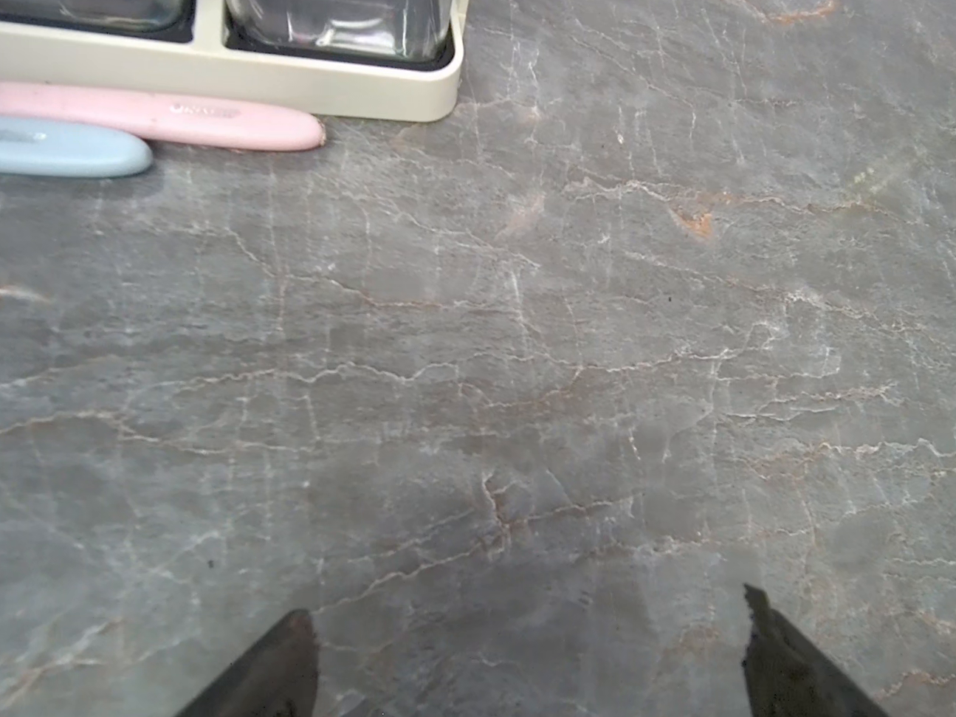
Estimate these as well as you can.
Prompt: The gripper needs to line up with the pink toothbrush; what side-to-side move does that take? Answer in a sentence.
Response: The off-center distance of the pink toothbrush from the gripper centerline is 0.113m to the left.

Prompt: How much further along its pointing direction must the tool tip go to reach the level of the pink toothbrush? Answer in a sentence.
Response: Along the tool axis, the pink toothbrush sits beyond the tool tip by 0.099m.

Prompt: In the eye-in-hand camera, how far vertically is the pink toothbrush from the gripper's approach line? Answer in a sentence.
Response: In the eye-in-hand camera, the up/down gap between the gripper's aim and the pink toothbrush is 0.083m up.

